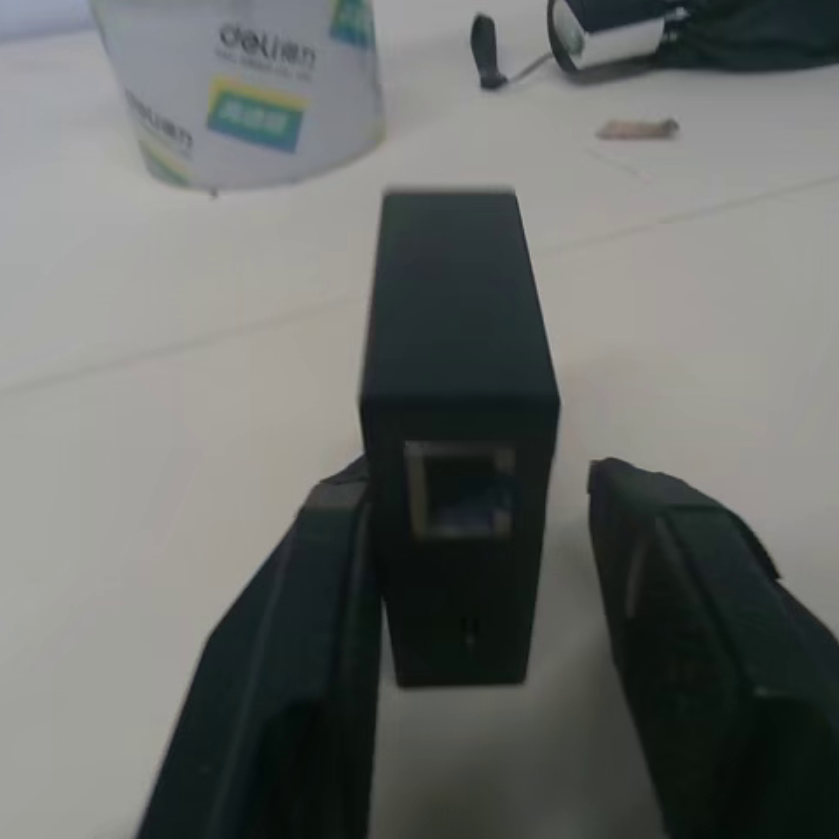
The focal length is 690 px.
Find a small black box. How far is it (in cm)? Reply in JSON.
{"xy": [460, 397], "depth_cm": 6.9}
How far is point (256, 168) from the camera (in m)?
0.235
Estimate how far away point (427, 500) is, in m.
0.075
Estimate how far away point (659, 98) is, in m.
0.283
